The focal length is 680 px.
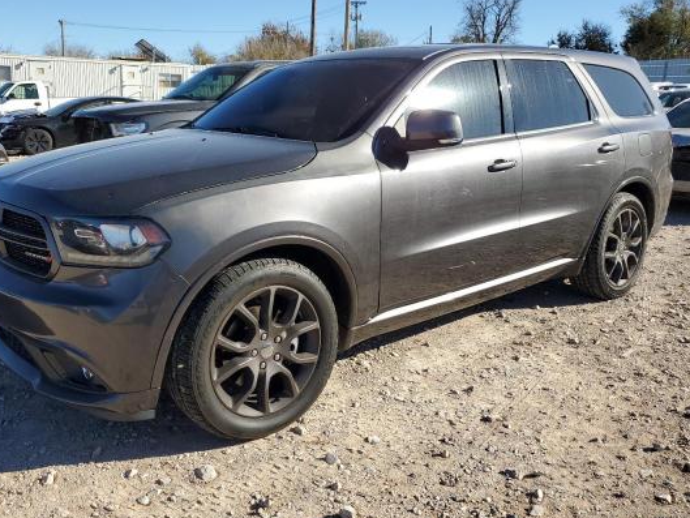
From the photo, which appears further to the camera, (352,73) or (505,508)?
(352,73)

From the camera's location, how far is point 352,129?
3414 mm

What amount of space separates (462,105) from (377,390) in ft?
5.44

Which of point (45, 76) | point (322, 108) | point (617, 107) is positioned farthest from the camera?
point (45, 76)

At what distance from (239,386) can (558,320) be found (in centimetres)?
263

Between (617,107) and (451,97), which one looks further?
(617,107)

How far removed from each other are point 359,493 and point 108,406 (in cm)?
105

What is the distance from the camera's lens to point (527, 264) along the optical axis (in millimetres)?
4291

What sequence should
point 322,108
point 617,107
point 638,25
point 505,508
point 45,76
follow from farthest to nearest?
point 638,25
point 45,76
point 617,107
point 322,108
point 505,508

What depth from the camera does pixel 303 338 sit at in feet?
10.4

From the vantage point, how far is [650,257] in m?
6.63

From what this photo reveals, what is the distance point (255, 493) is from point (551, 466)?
1259mm

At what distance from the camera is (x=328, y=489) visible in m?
2.75

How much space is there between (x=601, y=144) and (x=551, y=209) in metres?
0.75

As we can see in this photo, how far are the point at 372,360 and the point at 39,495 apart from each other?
193 cm

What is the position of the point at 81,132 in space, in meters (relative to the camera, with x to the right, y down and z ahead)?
(-3.25, -1.56, 8.26)

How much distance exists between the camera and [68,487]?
8.89ft

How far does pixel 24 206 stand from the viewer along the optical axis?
2.82 m

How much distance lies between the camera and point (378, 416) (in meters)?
3.36

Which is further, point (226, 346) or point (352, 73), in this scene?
point (352, 73)

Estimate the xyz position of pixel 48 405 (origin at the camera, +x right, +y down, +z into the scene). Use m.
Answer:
(-1.45, 0.72, 3.30)

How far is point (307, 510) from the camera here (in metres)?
2.62

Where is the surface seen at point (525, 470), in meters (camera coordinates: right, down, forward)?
(0.76, 0.89, 2.92)
